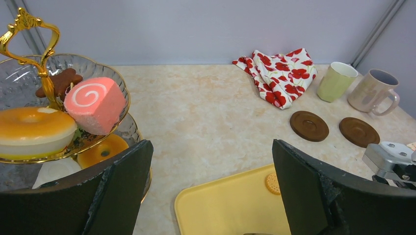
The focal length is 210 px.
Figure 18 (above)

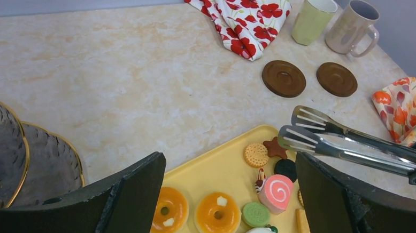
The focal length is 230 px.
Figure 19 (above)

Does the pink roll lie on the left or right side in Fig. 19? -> Right.
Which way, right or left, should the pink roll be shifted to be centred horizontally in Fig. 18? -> Right.
